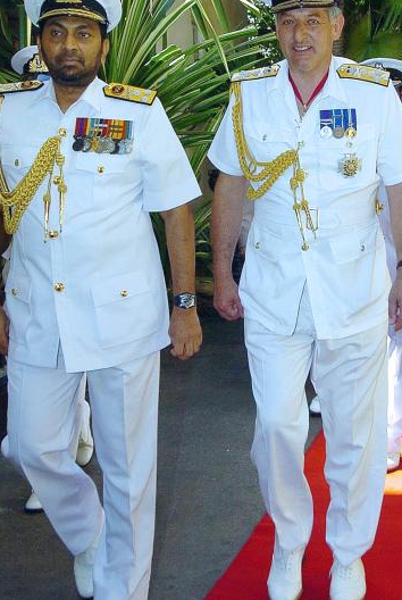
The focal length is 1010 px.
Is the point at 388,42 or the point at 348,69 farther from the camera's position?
the point at 388,42

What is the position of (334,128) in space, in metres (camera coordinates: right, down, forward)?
(0.42, -0.53, 3.15)

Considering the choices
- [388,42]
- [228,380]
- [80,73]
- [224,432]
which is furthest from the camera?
[388,42]

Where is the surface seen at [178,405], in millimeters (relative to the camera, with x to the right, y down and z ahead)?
(-131, 622, 5982)

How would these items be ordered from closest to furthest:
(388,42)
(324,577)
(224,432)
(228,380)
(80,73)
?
(80,73), (324,577), (224,432), (228,380), (388,42)

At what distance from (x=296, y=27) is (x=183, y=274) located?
87 cm

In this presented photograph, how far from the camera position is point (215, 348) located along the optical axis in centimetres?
749

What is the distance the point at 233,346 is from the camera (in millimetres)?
7562

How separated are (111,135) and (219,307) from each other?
77 centimetres

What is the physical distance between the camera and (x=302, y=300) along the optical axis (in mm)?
3157

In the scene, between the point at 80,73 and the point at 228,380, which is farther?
the point at 228,380

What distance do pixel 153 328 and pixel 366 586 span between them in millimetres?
1157

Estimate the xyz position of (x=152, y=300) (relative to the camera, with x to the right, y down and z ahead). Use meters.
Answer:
(-0.15, 0.00, 3.04)

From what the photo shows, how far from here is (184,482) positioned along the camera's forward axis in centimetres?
460

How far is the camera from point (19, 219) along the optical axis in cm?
301

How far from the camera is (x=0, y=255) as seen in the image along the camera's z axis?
10.6 ft

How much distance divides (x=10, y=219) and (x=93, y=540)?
1074 mm

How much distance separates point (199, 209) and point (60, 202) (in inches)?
199

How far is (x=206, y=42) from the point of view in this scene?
21.2ft

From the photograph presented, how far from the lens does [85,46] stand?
9.79ft

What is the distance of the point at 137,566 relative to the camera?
121 inches

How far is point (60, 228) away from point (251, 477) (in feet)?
6.85

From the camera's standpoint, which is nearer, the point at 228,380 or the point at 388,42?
the point at 228,380
